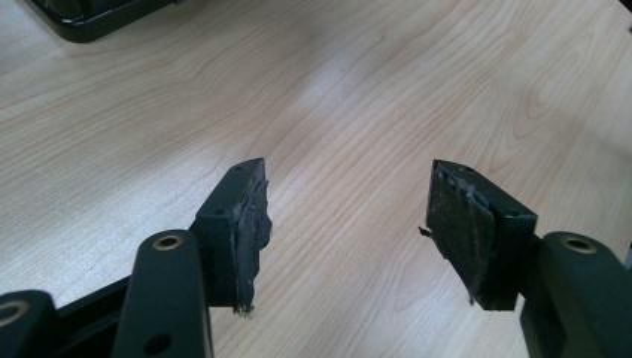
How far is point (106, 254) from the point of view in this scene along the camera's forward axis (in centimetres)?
14.7

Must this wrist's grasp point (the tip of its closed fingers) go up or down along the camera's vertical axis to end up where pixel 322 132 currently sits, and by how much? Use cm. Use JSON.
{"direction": "up", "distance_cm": 3.6}

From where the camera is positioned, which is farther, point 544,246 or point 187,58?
point 187,58

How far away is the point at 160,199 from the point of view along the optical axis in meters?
0.162

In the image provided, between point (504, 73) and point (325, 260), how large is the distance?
0.761 ft

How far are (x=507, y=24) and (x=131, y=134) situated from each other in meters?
0.334

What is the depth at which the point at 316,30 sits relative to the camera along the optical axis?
0.753ft

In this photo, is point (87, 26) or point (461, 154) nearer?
point (87, 26)

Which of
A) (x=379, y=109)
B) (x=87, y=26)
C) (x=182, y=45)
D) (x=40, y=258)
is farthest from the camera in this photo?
(x=379, y=109)

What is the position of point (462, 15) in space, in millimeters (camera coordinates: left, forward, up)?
(-133, 287, 146)

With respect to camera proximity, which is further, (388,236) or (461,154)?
(461,154)

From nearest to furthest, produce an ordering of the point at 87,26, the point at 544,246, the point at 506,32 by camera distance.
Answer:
the point at 544,246 < the point at 87,26 < the point at 506,32

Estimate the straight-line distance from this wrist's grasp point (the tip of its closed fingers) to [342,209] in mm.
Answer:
79

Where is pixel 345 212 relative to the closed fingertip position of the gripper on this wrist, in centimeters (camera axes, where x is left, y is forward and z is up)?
(-0.7, 7.7, -1.3)

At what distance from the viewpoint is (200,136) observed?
17.9 centimetres

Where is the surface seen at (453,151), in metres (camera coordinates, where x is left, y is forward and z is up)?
(-0.100, 0.231, 0.019)

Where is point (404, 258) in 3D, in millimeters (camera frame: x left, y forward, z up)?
(-54, 192, -48)

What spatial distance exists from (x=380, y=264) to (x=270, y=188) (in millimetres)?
77

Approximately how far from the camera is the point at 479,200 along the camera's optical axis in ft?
0.261

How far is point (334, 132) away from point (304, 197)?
49 millimetres

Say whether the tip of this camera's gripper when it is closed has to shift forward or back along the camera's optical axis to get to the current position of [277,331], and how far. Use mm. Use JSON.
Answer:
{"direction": "forward", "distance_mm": 46}

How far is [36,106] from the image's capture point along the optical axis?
159 millimetres

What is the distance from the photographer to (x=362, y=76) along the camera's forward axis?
0.228m

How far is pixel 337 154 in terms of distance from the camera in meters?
0.201

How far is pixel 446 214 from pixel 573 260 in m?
0.035

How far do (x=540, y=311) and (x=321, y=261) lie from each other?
4.65 inches

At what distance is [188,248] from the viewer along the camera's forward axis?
0.069 m
